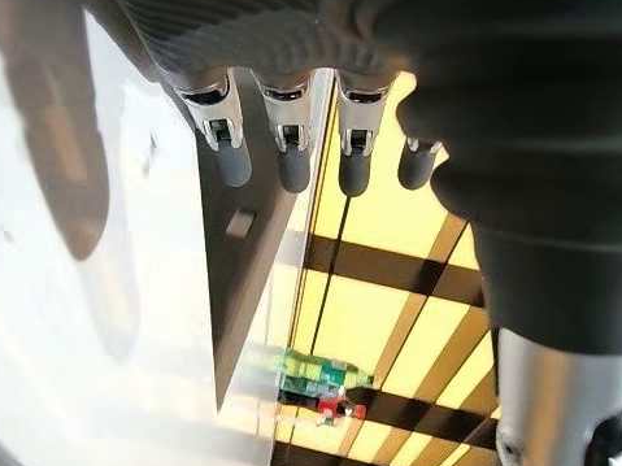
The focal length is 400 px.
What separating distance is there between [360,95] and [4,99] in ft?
0.319

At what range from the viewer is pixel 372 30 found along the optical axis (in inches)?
2.70

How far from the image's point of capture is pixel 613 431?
6.7 centimetres

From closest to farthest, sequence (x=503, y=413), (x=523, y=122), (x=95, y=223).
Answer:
(x=523, y=122), (x=503, y=413), (x=95, y=223)

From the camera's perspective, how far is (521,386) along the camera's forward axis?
72 millimetres

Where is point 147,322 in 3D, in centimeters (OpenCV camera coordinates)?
(-6.4, 3.5, 15.6)

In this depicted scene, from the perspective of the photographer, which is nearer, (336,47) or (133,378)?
(336,47)

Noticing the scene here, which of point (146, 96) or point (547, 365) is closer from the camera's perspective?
point (547, 365)

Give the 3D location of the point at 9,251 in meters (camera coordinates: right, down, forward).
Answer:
(-0.064, 0.004, 0.085)

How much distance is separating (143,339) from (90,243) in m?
0.059

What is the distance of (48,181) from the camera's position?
94mm

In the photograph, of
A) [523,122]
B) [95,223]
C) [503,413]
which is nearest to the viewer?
[523,122]

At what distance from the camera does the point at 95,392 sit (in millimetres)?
126

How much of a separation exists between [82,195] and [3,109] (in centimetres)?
3.0

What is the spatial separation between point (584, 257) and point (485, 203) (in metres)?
0.015

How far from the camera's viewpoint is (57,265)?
101 mm

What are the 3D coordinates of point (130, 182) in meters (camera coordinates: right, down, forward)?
(-0.056, -0.016, 0.129)

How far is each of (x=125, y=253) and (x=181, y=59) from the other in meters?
0.067

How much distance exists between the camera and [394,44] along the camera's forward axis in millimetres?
66

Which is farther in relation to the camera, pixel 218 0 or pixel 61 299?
pixel 61 299

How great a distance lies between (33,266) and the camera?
0.304 feet

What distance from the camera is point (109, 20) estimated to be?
0.348ft
